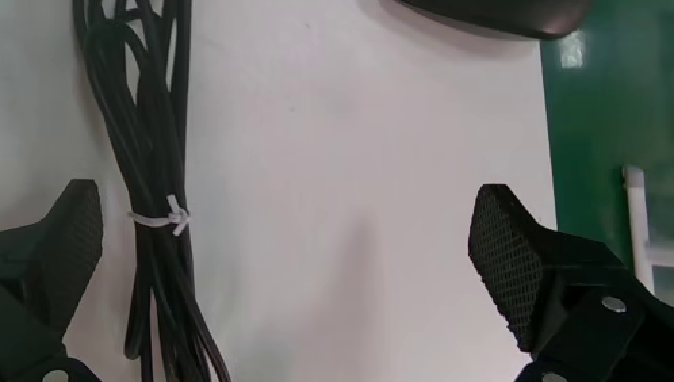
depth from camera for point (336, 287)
~221 mm

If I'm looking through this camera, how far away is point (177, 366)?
~172 mm

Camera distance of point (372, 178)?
~229 mm

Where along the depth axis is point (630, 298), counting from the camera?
~110 mm

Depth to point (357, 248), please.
~226 mm

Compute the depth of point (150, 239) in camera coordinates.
~160 mm

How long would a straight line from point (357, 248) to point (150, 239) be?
~89 mm

